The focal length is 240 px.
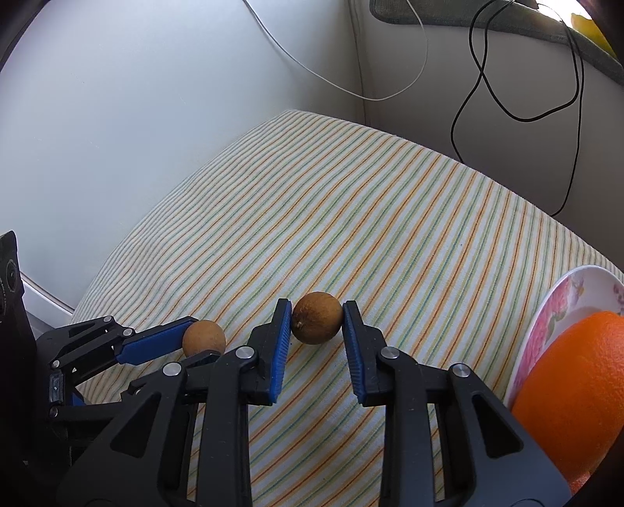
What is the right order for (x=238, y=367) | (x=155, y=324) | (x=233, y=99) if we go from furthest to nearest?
(x=233, y=99), (x=155, y=324), (x=238, y=367)

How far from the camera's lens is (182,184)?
25.2 cm

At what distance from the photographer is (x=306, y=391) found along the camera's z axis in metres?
0.114

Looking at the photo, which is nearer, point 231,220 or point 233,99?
point 231,220

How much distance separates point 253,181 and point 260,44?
198 mm

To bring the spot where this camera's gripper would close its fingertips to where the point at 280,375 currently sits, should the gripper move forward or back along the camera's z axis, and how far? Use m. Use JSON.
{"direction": "back", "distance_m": 0.052}

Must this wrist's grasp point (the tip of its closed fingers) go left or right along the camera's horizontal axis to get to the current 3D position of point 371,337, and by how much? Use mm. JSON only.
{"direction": "right", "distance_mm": 22}

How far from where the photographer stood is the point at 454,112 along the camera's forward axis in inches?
11.56

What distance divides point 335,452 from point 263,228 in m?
0.162

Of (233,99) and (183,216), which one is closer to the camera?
(183,216)

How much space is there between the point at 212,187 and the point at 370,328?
8.29 inches

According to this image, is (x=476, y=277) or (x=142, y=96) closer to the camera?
(x=476, y=277)

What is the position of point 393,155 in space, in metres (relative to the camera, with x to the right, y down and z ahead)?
(0.074, -0.086, 0.204)

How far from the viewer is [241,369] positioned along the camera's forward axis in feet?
0.228

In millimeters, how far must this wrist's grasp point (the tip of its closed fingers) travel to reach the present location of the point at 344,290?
25

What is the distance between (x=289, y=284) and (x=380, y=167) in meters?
0.129

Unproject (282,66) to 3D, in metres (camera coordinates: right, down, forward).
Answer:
(-0.044, -0.250, 0.263)

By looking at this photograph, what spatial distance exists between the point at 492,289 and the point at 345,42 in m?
0.425

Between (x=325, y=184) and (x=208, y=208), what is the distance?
0.377 feet

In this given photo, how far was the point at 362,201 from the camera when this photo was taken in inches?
7.05

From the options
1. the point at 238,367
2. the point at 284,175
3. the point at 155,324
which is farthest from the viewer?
the point at 284,175

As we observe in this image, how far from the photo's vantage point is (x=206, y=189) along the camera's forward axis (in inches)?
9.05

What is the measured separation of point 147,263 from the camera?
0.190m

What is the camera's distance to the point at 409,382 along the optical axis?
0.062 metres

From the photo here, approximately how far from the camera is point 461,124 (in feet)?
0.986

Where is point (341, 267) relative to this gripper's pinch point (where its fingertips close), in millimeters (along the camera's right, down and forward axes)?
(17, -23, 23)

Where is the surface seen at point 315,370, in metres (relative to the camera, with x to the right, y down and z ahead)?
(0.001, 0.068, 0.120)
